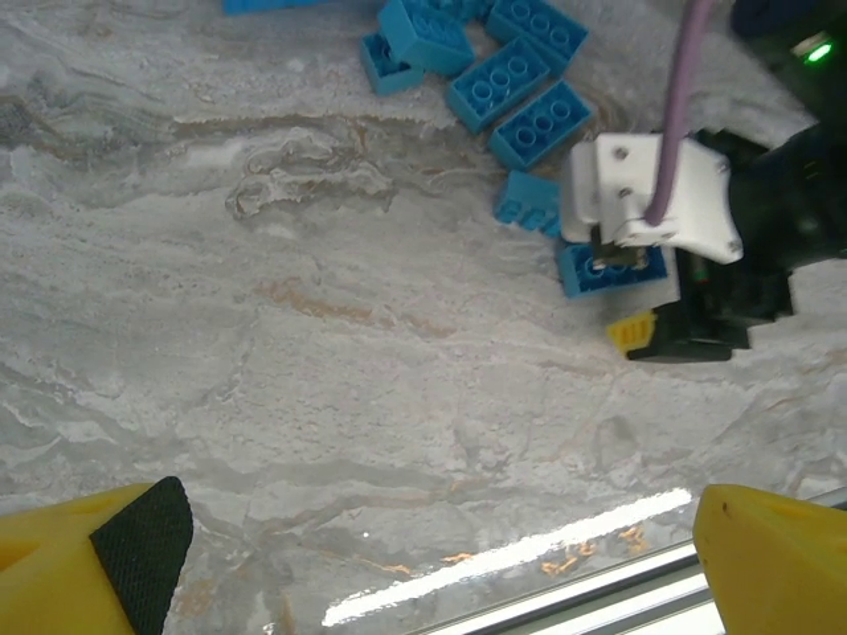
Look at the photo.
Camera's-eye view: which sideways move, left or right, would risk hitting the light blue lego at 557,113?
Right
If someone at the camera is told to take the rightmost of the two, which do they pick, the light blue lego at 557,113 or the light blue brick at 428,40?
The light blue lego
